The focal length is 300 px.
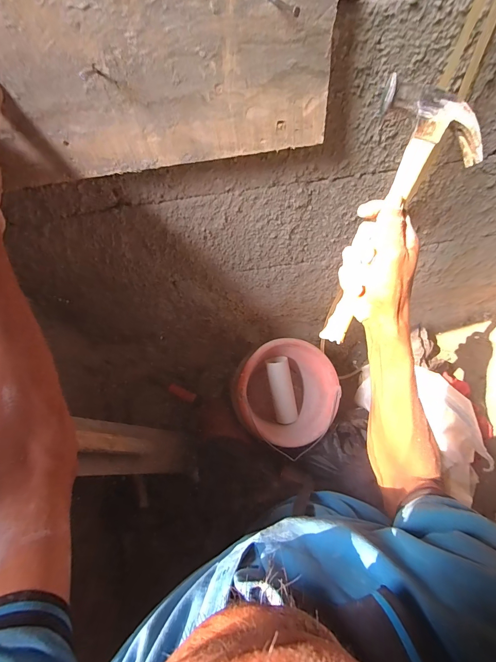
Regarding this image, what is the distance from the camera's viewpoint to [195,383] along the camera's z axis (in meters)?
0.996

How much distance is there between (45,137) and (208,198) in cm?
21.4

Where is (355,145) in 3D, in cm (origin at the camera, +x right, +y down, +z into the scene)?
(15.6, -26.6, 44.0)

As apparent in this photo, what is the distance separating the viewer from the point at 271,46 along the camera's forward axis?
310 mm

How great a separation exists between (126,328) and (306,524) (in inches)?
30.35

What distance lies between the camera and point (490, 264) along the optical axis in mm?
774

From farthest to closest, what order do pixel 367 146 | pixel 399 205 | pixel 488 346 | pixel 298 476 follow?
pixel 488 346 > pixel 298 476 > pixel 367 146 > pixel 399 205

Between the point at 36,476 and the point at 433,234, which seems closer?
the point at 36,476

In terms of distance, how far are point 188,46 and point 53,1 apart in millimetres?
111

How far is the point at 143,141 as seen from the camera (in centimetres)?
37.1

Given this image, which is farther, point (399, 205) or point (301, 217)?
point (301, 217)

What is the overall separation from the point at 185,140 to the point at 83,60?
0.370 feet

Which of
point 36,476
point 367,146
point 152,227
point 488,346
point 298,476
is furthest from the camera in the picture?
point 488,346

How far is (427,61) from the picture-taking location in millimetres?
357

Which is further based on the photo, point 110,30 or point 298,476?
point 298,476

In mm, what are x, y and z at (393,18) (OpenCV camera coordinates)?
(152, -324, 321)

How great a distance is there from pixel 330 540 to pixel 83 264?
23.29 inches

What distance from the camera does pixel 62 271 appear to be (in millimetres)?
595

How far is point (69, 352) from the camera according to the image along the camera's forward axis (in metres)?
0.833

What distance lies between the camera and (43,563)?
0.751 feet

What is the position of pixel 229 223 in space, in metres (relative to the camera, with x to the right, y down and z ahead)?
(-0.031, -0.188, 0.542)

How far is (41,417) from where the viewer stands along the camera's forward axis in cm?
29.6

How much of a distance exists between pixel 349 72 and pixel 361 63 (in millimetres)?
15
